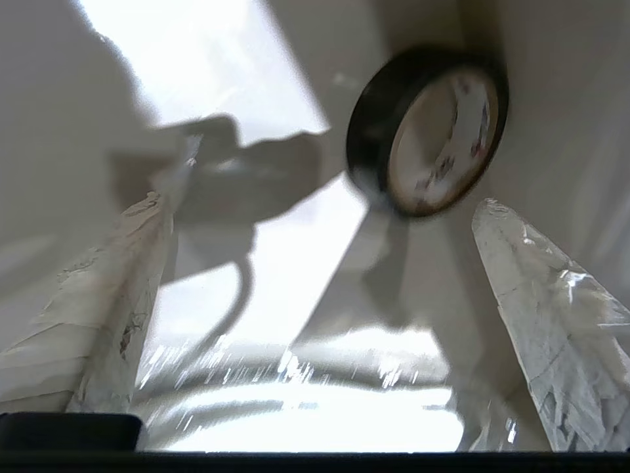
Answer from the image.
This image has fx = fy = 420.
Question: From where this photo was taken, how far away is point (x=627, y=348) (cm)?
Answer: Close to 8.0 centimetres.

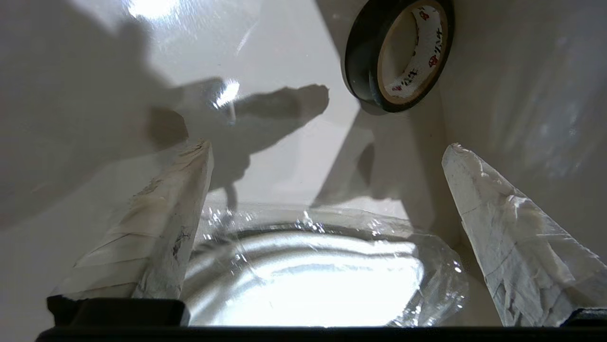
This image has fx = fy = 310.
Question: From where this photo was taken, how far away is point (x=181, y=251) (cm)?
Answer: Close to 8.8 centimetres.

